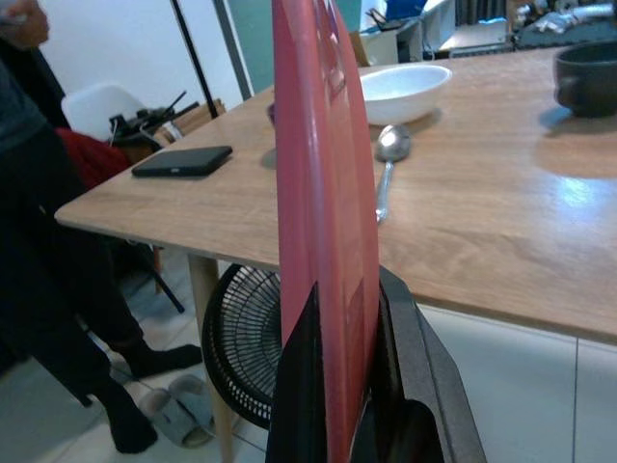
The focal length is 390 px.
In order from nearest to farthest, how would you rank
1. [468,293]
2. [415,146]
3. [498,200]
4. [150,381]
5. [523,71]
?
[468,293] < [498,200] < [415,146] < [523,71] < [150,381]

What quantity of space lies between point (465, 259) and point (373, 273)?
0.251 metres

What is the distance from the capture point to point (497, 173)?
40.7cm

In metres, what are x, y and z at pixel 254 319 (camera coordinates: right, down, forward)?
(-0.095, 0.159, 0.672)

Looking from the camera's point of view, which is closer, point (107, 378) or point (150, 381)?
point (107, 378)

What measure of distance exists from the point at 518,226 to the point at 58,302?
94.1 centimetres

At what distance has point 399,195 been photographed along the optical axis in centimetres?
41.0

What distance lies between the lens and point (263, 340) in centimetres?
66.9

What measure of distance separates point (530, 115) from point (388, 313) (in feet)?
1.752

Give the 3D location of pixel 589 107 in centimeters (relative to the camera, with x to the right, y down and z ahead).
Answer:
(32.3, -13.8, 44.9)

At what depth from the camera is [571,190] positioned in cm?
35.8

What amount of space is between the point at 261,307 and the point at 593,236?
498 millimetres

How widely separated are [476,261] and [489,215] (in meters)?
0.069

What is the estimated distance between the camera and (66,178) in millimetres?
864

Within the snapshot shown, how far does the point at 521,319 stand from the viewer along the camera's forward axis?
0.256 m

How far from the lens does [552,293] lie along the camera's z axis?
263 mm

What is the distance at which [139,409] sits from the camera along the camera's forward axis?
1040 mm

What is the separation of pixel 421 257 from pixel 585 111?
0.309 metres

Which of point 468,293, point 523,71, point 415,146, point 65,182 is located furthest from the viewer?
point 65,182

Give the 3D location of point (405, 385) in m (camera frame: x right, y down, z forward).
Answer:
(0.016, 0.026, 0.065)

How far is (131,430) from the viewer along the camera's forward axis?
3.286 ft

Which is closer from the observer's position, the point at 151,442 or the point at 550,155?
the point at 550,155

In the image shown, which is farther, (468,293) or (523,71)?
(523,71)
